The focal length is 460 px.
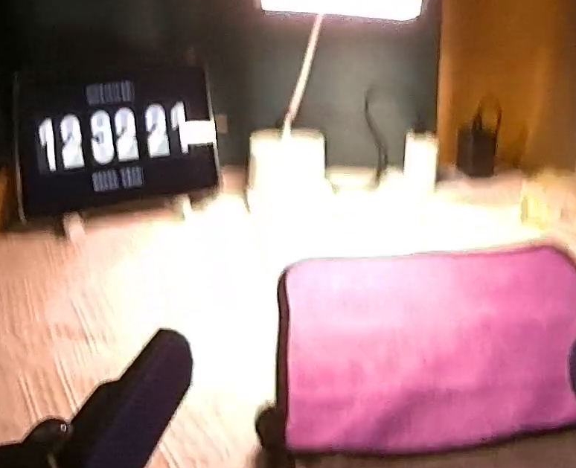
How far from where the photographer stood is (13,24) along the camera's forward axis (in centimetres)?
48.9

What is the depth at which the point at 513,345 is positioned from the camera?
0.32 metres

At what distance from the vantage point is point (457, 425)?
0.26 metres

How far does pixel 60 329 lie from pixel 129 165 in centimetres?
23.1

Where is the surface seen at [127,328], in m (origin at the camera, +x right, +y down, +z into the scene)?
(-0.134, 0.077, 0.354)

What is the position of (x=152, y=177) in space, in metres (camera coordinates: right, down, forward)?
(-0.163, -0.064, 0.524)

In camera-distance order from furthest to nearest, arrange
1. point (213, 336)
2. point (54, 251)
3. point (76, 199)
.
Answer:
1. point (76, 199)
2. point (54, 251)
3. point (213, 336)

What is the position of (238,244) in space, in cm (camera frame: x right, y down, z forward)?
(-5.2, 1.1, 47.5)

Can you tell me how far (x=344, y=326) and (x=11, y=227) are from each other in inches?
16.63

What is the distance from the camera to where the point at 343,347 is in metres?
0.33

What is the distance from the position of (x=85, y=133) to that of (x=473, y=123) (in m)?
0.48

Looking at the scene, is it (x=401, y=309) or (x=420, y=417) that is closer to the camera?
(x=420, y=417)

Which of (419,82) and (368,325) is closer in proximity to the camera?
(368,325)

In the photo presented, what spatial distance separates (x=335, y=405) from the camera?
0.28m

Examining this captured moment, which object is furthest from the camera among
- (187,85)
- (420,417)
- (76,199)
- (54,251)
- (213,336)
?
(187,85)

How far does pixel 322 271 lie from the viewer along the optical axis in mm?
426

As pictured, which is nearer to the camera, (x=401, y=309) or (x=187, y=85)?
(x=401, y=309)

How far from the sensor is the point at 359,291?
39.4 centimetres

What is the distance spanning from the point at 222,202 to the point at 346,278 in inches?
8.58

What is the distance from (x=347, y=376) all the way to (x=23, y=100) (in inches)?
18.53

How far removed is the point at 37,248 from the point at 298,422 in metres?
0.36

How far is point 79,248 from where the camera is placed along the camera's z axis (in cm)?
46.1

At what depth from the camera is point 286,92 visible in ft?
1.87
